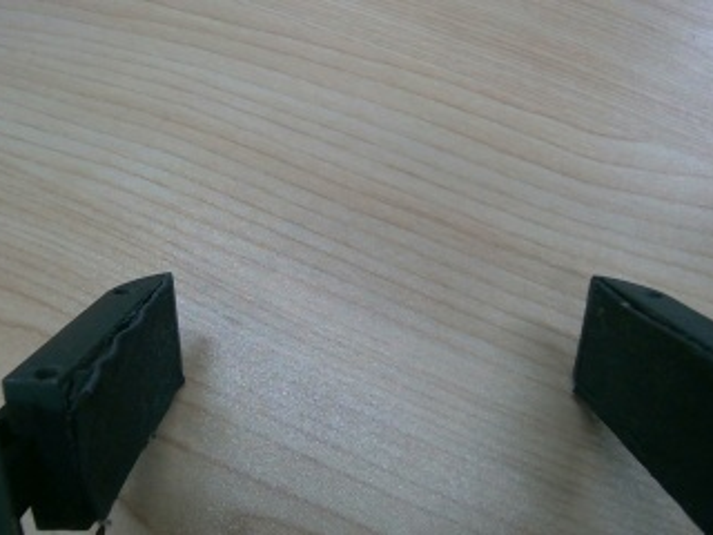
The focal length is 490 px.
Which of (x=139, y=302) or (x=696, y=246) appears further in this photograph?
(x=696, y=246)

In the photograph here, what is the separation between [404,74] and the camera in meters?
0.146

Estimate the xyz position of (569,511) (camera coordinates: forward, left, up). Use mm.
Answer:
(91, -39, -45)

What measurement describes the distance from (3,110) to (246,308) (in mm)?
95

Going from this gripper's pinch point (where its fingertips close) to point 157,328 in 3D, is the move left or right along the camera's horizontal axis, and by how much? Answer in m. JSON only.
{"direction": "left", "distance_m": 0.036}

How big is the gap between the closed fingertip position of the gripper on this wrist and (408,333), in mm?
13

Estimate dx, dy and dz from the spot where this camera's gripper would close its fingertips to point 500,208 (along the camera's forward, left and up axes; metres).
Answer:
(0.011, -0.032, 0.021)

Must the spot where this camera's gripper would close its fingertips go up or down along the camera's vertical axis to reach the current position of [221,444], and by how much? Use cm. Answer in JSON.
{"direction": "down", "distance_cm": 2.8}

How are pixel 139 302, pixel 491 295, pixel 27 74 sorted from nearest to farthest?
pixel 139 302 → pixel 491 295 → pixel 27 74

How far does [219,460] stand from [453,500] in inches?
1.75

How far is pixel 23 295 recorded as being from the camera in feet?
0.344

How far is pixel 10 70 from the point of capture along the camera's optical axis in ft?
0.457

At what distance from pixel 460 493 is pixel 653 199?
0.297 feet

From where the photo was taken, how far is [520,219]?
12.2 centimetres

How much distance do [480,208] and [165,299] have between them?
79 mm

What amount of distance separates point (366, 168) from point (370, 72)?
1.46 inches

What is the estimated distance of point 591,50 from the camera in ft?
0.511

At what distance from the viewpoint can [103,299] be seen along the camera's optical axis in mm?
73

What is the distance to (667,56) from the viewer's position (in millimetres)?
156

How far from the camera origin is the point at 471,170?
0.129m

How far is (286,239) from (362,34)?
3.15 inches

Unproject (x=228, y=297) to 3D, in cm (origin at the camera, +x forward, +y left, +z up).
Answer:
(10.7, 2.9, -0.7)

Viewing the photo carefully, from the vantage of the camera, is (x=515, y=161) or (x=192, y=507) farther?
(x=515, y=161)

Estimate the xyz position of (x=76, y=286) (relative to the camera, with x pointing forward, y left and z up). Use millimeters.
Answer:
(107, 63, -4)

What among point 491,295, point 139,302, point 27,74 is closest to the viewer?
point 139,302

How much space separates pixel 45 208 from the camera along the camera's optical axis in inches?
4.57

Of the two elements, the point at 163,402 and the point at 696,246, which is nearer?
the point at 163,402
